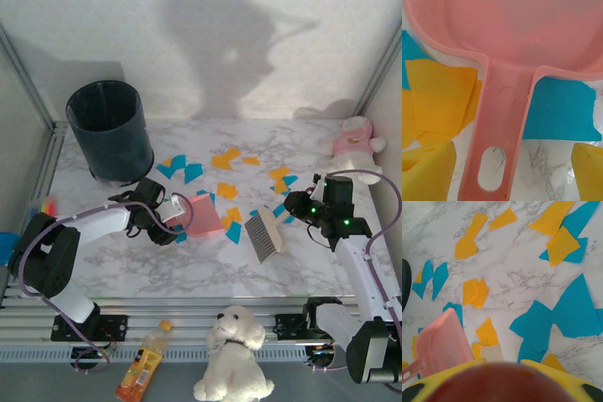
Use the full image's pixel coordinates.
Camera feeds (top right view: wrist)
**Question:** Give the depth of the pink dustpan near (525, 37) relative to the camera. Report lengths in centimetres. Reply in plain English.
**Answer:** From the viewpoint of this photo, the pink dustpan near (525, 37) is 11.4 centimetres away.

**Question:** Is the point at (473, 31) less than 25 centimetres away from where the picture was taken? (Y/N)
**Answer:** Y.

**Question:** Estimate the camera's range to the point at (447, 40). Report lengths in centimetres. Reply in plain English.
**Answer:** The point at (447, 40) has a depth from the camera of 12.0 centimetres.

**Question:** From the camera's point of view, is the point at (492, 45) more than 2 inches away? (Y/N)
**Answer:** Y.

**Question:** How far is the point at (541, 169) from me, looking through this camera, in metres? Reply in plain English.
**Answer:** The point at (541, 169) has a depth from the camera of 0.119 metres.

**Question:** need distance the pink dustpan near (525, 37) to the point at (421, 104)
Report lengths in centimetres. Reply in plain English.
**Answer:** The pink dustpan near (525, 37) and the point at (421, 104) sit about 9.1 centimetres from each other.

